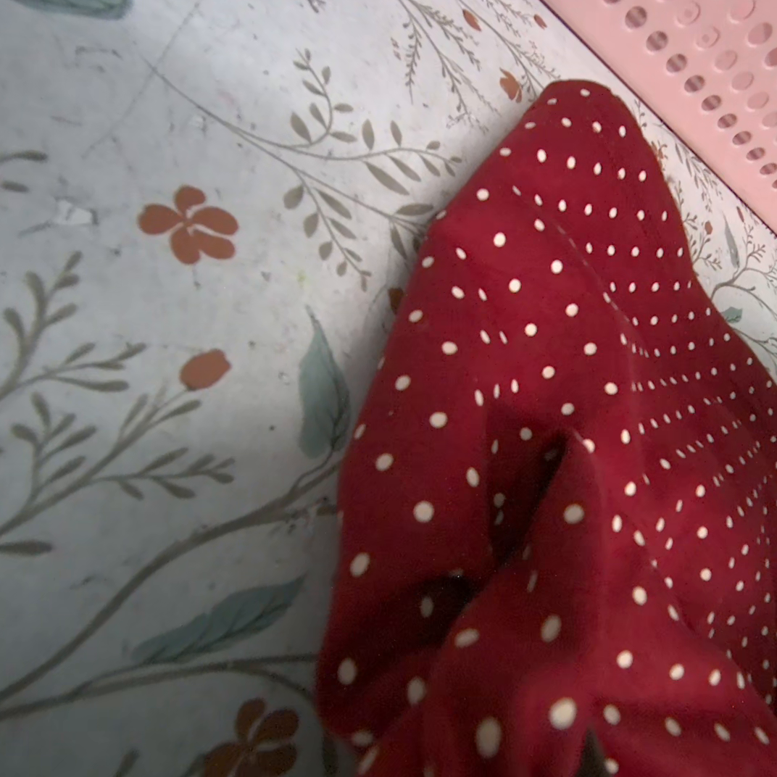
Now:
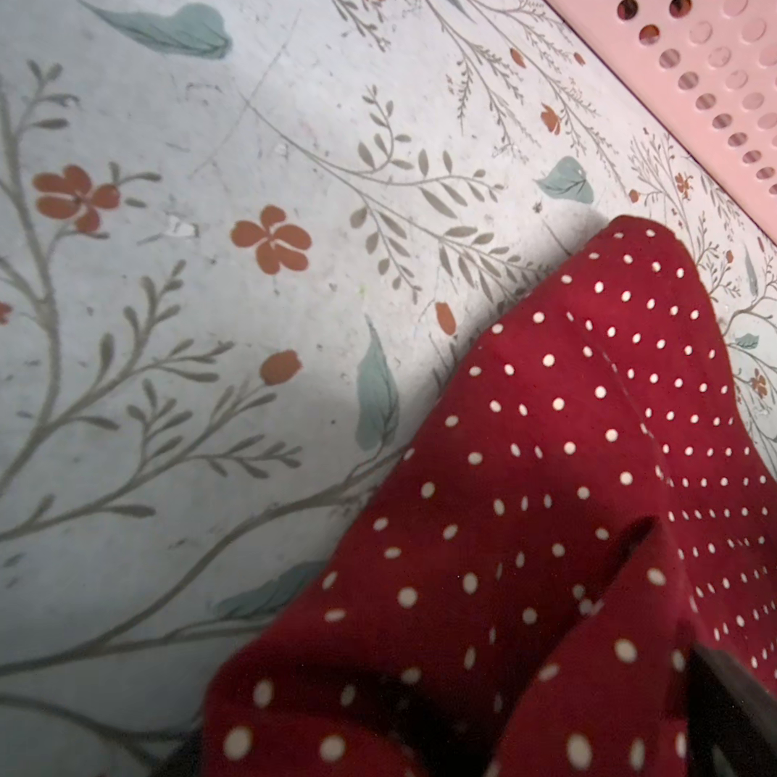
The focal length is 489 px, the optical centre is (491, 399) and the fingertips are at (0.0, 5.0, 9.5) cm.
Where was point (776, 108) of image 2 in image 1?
[750, 66]
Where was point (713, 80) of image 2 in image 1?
[683, 39]
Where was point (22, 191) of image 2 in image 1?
out of view
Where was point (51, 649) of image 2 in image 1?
out of view
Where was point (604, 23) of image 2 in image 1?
out of view
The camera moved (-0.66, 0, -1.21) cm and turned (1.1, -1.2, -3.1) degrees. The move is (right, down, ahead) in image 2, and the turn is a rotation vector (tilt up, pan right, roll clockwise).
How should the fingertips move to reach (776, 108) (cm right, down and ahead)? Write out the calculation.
In image 1: (750, 66)
Lens distortion: small, but non-square pixels can throw off triangulation
Depth by eye ≈ 22.9 cm
Right of the camera ≈ 13.4 cm
Down from the camera ≈ -12.8 cm
From the fingertips = (right, down, depth) − fingertips = (13.4, -12.8, 22.9) − (0.0, 5.0, 9.5) = (13.4, -17.8, 13.4) cm
If I closed now, would that point be between the fingertips? no
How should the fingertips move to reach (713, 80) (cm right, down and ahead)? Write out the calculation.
In image 1: (683, 39)
Lens distortion: small
Corrected for the turn = (683, 39) rotated by (-1.1, 1.2, 3.1) degrees = (711, 61)
Shift in y = 61 − 80 = -19 px
Pixels from centre = 61 − 399 = -338 px
Depth = (focal length × move down − pixels from centre × move ahead) / shift = (489 × 0 − (-338) × (-1.21)) / (-19) = (0 − 408.98) / (-19) = -408.98 / (-19) = 21.5 cm
Right of the camera ≈ 9.8 cm
Down from the camera ≈ -13.2 cm
From the fingertips = (right, down, depth) − fingertips = (9.8, -13.2, 21.5) − (0.0, 5.0, 9.5) = (9.8, -18.2, 12.0) cm
If I closed now, would that point be between the fingertips? no
